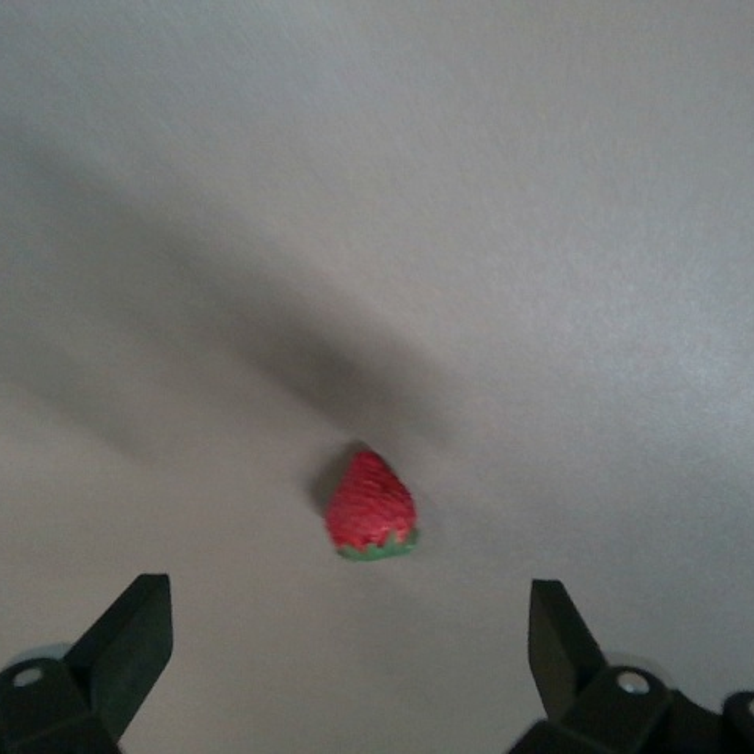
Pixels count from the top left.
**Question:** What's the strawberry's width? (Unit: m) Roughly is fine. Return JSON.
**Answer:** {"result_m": 0.03}

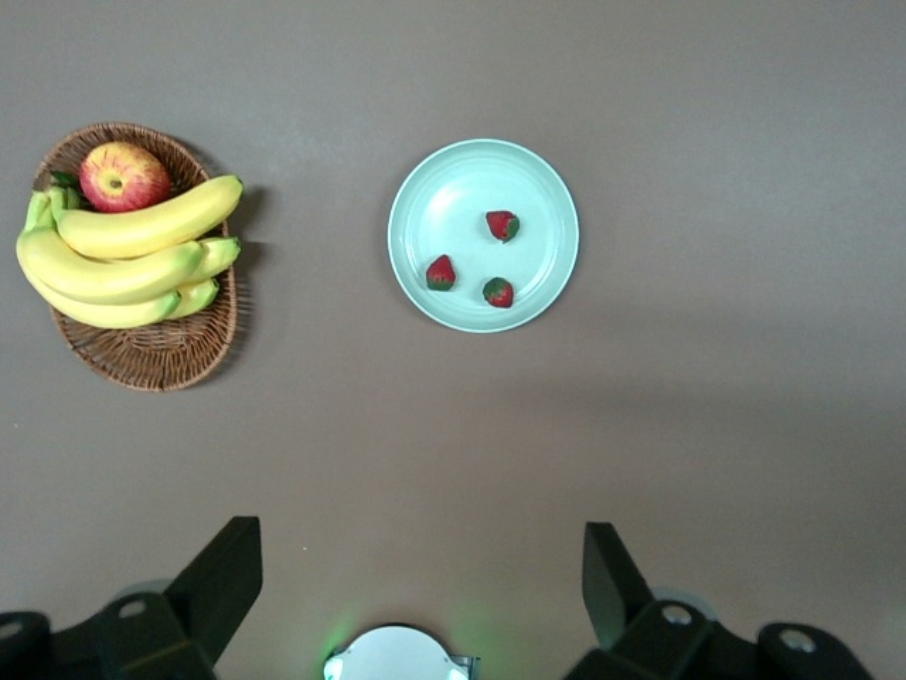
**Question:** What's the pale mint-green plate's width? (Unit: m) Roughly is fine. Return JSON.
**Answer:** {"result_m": 0.20}

